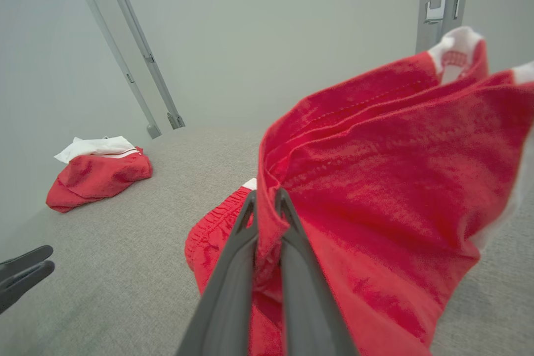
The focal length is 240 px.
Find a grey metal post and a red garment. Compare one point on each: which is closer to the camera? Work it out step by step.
Grey metal post: pixel (176, 120), depth ≈ 115.1 cm
Red garment: pixel (94, 177), depth ≈ 38.9 cm
Comparison: 38.9 < 115.1
Closer to the camera: red garment
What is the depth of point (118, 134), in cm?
97.8
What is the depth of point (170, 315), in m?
0.211
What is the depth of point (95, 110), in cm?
89.7
